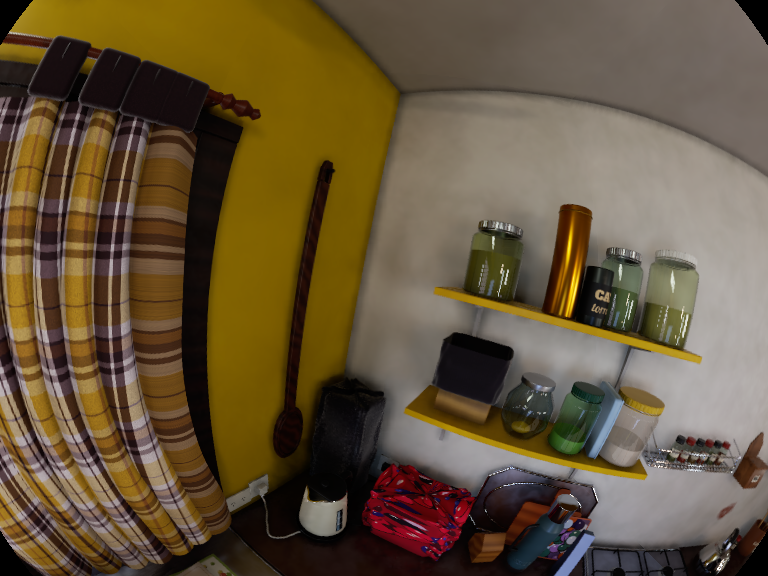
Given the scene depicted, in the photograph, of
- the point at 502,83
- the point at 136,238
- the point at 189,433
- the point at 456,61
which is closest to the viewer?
the point at 136,238

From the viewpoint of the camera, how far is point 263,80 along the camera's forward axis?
0.434 meters

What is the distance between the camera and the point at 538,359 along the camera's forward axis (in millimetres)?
690

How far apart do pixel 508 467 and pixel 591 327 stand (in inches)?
22.17

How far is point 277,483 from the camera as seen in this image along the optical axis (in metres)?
0.769

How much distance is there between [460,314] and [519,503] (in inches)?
28.43

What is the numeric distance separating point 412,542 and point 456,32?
150.7 cm

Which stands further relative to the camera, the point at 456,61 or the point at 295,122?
the point at 456,61

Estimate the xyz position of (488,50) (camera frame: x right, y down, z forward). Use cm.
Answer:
(29.7, -67.5, 53.0)

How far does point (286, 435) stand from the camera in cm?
74.7

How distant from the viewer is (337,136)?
0.686 meters

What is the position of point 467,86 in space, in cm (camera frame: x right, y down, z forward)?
(29.0, -70.1, 74.1)

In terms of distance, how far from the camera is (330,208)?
0.747m

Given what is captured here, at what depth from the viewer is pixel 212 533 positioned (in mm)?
420

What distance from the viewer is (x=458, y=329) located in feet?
2.655

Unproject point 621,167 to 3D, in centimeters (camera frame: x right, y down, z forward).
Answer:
(71.2, -36.1, 54.4)

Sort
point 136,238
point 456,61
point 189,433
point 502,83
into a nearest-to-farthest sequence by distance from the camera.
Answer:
1. point 136,238
2. point 189,433
3. point 456,61
4. point 502,83

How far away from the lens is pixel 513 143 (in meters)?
0.709

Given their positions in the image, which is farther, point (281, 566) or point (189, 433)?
point (281, 566)

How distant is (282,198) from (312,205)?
95mm

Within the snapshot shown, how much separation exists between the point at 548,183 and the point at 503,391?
63.9 cm

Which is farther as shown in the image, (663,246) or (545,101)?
(545,101)

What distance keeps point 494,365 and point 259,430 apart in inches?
26.45
